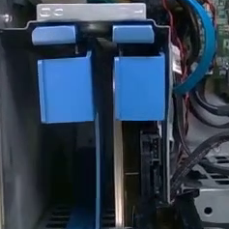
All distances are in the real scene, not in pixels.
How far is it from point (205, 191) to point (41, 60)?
12.2 cm

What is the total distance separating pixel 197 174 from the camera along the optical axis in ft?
0.813

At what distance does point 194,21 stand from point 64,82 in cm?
9.8

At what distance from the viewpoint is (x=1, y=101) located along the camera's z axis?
0.496ft

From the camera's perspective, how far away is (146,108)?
0.155 m

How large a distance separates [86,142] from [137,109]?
15.5 cm

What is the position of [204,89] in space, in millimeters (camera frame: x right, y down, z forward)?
(70, -20, 296)

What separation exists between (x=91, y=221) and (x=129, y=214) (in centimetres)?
6.0

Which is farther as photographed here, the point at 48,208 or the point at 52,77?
the point at 48,208

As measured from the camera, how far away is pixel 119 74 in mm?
154

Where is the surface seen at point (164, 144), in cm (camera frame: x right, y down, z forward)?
(2.2, 1.3, 16.4)

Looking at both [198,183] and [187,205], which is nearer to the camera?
[187,205]

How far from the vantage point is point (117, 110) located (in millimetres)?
156

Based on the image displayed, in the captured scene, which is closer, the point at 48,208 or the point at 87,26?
the point at 87,26

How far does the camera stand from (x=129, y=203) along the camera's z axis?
0.168m

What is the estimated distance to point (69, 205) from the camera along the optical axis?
0.258m

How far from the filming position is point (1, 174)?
151 mm
